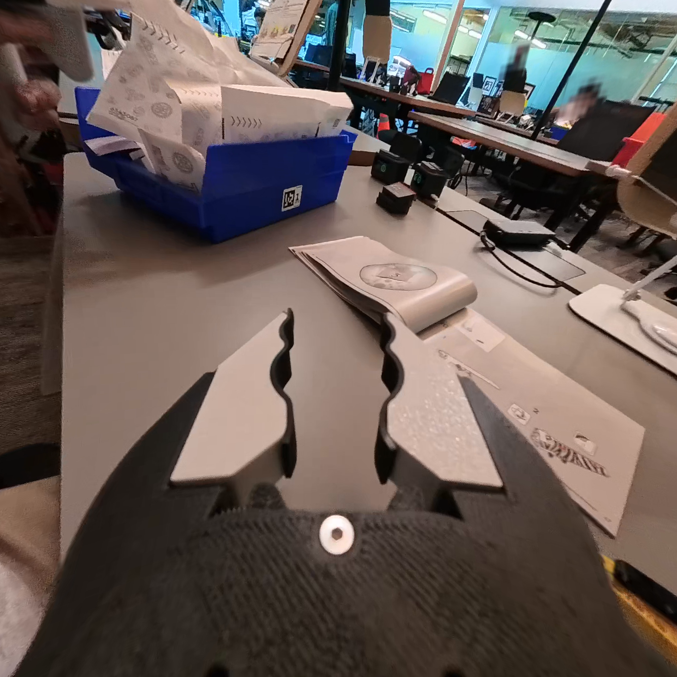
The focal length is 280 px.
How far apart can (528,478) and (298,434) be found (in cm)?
14.5

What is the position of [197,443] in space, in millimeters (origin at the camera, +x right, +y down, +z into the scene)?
(-35, 26, 70)

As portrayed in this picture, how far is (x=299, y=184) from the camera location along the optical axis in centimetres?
39.2

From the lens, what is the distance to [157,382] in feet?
0.638

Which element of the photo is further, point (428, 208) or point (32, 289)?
point (32, 289)

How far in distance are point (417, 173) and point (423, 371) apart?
0.664 metres

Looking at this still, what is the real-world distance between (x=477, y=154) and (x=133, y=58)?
6.693 feet

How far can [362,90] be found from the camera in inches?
93.79

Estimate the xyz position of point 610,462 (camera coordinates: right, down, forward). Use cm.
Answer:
(20.6, 9.4, 21.5)

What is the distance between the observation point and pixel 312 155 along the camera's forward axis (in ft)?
1.245

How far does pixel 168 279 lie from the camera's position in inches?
10.76

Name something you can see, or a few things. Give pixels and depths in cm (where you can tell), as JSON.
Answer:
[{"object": "cable", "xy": [506, 267]}, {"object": "blue bin", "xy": [256, 176], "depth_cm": 32.0}, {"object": "open instruction booklet", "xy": [395, 278], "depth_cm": 31.0}]

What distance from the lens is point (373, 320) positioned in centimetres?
27.6

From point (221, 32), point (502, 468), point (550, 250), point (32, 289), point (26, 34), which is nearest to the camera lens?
point (502, 468)

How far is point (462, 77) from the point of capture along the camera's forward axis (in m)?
2.517

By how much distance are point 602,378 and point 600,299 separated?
0.196 meters

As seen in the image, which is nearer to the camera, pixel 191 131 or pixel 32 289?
pixel 191 131

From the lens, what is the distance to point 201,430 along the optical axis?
73mm
